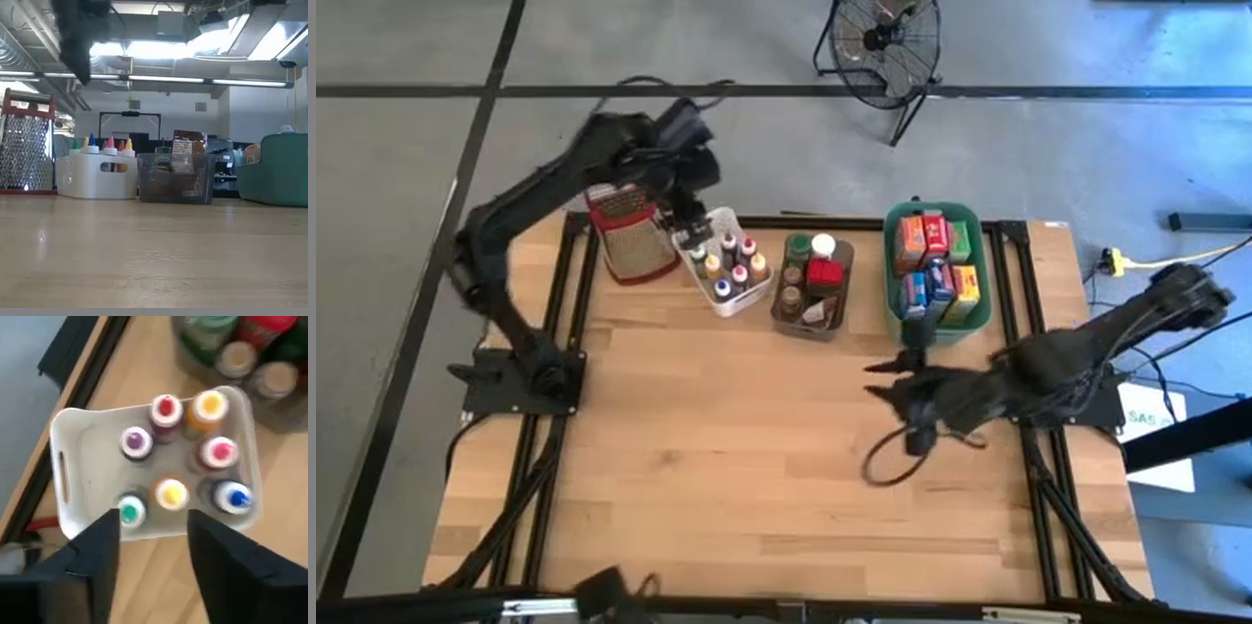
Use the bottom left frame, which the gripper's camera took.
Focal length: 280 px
Q: Is the robot's tool lined up with the white bin at <91, 470>, allowing 4.3 centimeters of error? Return a boolean.
A: false
Q: Does the extended centerline of the gripper come within 4 centimeters of the food colouring bottles at <172, 494>? Return a boolean.
A: false
Q: find the forward offset of the food colouring bottles at <172, 494> from the fingertips along the tool axis
Give it in centimetres.
A: 12.1
